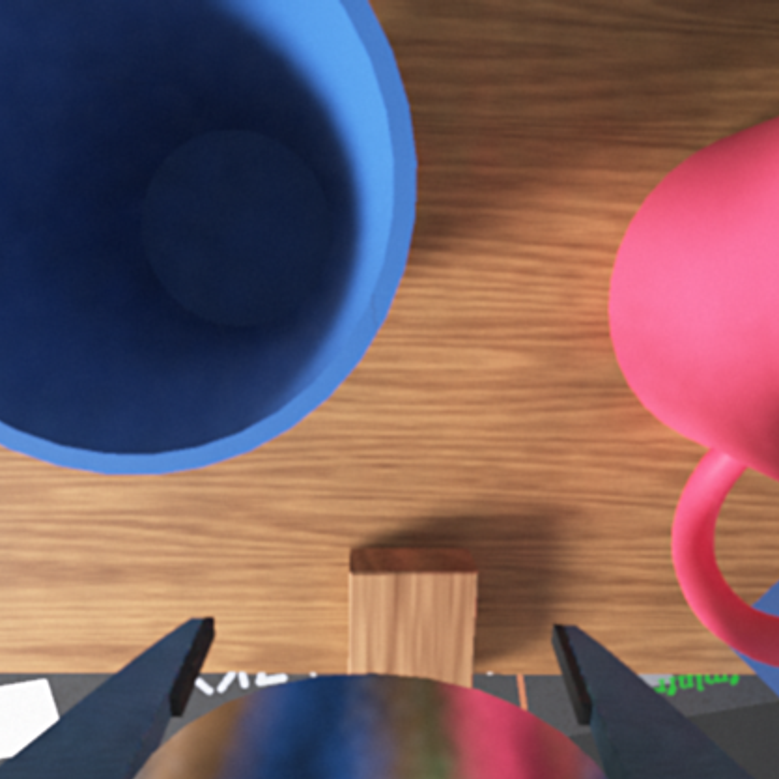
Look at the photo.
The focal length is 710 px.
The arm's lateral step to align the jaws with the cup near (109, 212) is 66 mm to the left.
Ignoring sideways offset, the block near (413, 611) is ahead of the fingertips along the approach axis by 33 mm.
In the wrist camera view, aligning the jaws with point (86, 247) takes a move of 66 mm to the left and 82 mm up.
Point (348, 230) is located 88 mm from the end effector's fingertips.
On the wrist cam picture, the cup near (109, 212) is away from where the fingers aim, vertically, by 89 mm up.
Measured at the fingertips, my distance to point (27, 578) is 118 mm.
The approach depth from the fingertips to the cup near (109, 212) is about 39 mm.
